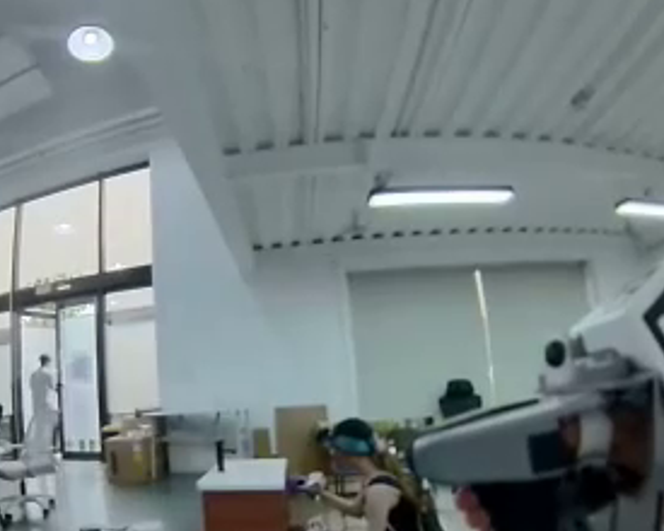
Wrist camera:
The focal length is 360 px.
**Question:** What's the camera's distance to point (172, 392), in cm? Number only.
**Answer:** 366.6

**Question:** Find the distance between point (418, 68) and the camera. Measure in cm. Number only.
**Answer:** 218.8

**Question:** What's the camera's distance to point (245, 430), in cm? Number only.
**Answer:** 353.1

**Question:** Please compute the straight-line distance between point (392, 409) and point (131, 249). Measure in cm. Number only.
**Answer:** 390.7

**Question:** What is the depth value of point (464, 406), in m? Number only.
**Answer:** 4.080

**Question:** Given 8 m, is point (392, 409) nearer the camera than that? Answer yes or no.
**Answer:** Yes.

